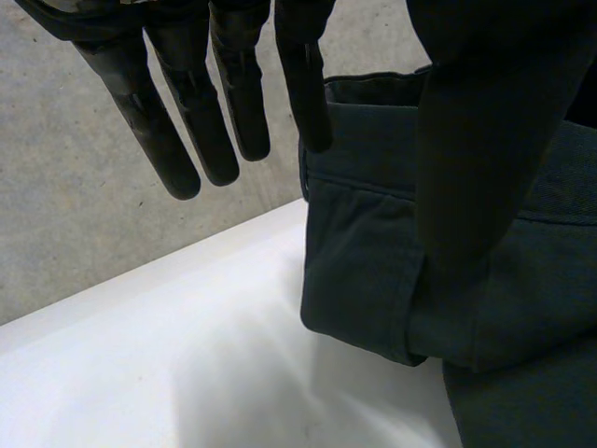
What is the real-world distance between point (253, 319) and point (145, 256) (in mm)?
325

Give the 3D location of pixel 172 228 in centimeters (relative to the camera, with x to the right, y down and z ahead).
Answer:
(-22.6, 0.2, 65.0)

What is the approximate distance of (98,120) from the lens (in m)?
0.58

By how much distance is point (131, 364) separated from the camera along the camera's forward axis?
0.39m

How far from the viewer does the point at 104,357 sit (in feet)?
1.35

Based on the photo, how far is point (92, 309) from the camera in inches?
21.00

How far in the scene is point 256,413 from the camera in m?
0.29

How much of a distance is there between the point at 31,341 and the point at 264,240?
1.148ft

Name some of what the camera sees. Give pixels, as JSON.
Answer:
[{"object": "shorts", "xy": [364, 271]}]

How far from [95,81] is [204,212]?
0.27 meters

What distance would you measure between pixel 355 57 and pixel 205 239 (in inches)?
18.20

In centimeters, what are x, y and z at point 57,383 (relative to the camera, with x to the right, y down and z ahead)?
(-26.0, 16.8, 39.0)

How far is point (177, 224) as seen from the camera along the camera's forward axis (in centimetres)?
65.2

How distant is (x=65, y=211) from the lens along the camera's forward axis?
58.5cm

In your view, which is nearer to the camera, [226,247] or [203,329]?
[203,329]

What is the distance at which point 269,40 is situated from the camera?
2.160 feet

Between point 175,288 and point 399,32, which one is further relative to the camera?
point 399,32
